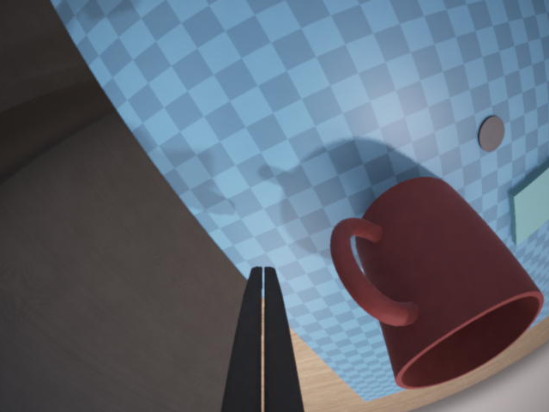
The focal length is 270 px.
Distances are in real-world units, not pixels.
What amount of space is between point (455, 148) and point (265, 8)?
0.455 ft

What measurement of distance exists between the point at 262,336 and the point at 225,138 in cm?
151.8

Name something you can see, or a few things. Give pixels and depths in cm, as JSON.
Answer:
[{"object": "tile", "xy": [536, 199], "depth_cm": 15.7}, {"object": "coin", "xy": [491, 133], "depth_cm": 13.6}, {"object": "mug", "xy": [436, 281], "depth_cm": 10.0}]

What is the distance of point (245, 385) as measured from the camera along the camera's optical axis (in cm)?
7.9

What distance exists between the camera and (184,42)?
116 mm

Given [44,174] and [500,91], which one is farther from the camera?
[44,174]

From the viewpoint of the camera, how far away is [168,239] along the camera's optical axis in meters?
0.595

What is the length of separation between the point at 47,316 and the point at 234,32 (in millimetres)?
400

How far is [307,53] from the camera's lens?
120 mm

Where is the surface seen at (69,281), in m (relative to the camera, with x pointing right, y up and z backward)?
(-0.308, -0.113, -0.316)

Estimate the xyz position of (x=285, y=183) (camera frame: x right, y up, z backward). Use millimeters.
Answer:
(6, 13, -160)

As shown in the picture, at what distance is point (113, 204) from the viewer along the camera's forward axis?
0.471 m

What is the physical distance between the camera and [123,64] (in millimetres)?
119

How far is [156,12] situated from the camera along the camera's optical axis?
0.346ft

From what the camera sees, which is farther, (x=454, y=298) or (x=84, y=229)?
(x=84, y=229)

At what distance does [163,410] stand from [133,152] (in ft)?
1.840

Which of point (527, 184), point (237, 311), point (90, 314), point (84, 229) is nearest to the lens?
point (527, 184)

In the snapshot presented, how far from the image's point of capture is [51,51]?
0.386m
